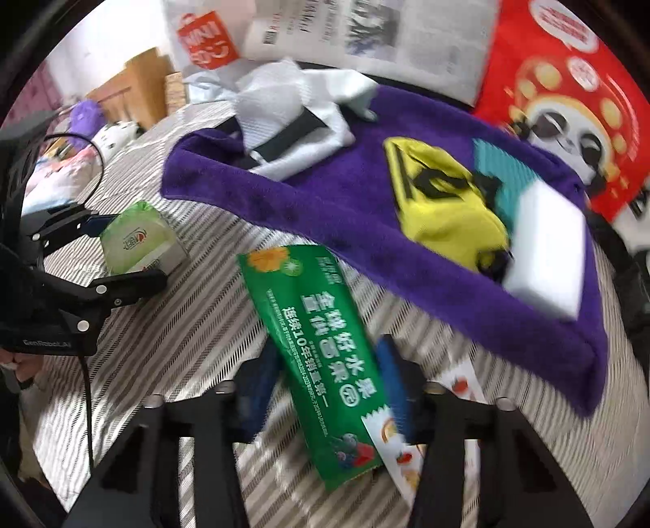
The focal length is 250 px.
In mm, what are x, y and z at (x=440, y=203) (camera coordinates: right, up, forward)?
(52, 34, 105)

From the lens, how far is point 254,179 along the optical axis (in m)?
0.135

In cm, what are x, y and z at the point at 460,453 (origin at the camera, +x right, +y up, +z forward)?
(3.5, -4.7, 4.7)

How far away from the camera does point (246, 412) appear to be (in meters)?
0.069

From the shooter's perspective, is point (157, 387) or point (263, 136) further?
point (263, 136)

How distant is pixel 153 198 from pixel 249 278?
0.165m

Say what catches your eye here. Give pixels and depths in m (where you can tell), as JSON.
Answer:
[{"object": "white sponge", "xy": [548, 260]}, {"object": "green packet", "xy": [320, 358], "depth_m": 0.108}, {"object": "white fruit-print packet", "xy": [463, 382], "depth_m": 0.111}]

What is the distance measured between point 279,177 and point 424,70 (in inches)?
7.99

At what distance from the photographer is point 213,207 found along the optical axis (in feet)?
0.571

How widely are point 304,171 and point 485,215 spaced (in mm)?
137

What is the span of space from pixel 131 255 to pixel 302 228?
118mm

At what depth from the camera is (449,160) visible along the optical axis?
15.0cm

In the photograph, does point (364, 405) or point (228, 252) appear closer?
point (364, 405)

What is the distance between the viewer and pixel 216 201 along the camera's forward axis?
169 mm

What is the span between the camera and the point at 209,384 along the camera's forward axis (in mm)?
114

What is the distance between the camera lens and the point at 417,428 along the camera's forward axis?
0.210 ft

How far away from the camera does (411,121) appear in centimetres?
22.0

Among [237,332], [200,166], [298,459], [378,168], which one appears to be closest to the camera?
[298,459]
